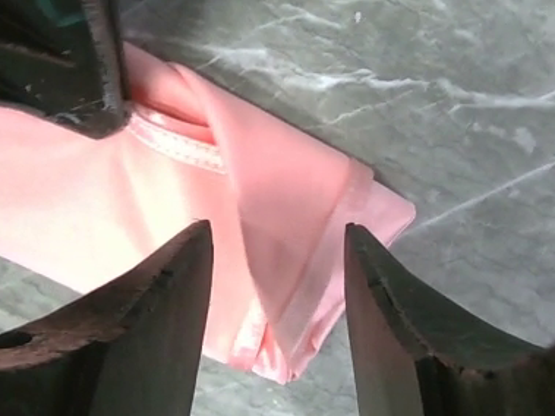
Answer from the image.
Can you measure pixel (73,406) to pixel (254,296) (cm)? 12.5 centimeters
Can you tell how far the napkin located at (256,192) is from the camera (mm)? 168 millimeters
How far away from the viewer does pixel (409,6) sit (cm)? 16.6 centimeters
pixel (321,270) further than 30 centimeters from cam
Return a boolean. false
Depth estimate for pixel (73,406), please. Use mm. 62 millimeters
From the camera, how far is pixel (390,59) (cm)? 17.3 centimeters
